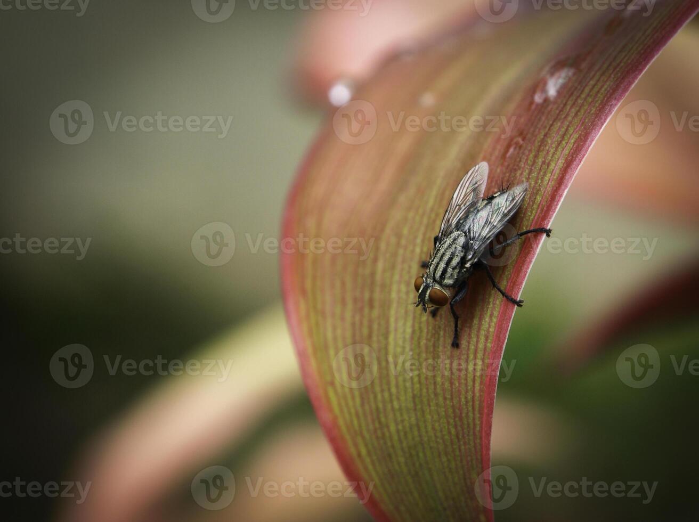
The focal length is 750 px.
How long is the fly? Answer in a sentence.
The length of the fly is about 1.1 centimetres.

For this image, determine the depth of the fly. Answer in a sentence.
The range from the camera to the fly is 5.2 centimetres.

